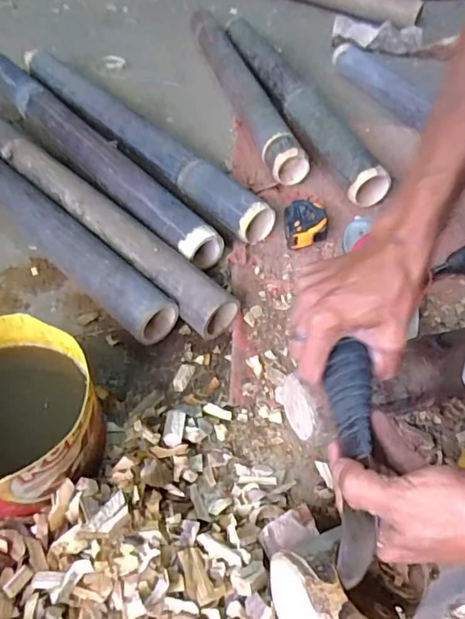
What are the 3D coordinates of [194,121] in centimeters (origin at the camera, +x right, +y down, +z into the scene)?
(-6.8, -33.6, 86.6)

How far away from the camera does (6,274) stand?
594 millimetres

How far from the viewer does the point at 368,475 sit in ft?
0.92

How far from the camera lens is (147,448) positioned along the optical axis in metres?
0.45

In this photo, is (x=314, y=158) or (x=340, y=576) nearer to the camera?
(x=340, y=576)

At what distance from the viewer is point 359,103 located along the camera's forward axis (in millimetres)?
903

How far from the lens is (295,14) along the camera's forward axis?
3.916 feet

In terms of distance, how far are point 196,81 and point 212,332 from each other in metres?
0.62

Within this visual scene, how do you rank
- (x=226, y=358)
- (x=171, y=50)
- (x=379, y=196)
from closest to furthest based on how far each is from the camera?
(x=226, y=358) → (x=379, y=196) → (x=171, y=50)

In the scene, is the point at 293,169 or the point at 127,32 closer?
the point at 293,169

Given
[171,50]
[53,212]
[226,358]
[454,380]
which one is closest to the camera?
[454,380]

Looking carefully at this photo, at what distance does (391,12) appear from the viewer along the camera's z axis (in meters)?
1.11

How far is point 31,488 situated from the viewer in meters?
0.37

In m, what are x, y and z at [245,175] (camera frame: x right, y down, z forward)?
(0.019, -0.203, 0.734)

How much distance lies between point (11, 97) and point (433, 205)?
31.14 inches

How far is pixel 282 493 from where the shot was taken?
434mm

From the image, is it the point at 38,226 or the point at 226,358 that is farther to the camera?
the point at 38,226

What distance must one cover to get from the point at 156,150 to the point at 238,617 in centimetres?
59.2

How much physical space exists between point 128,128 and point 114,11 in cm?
67.4

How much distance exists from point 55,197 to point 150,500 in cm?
41.5

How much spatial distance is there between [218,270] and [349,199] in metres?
0.23

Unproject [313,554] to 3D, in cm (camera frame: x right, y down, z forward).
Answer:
(5.3, 16.1, 31.8)

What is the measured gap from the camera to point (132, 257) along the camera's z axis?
1.862 feet
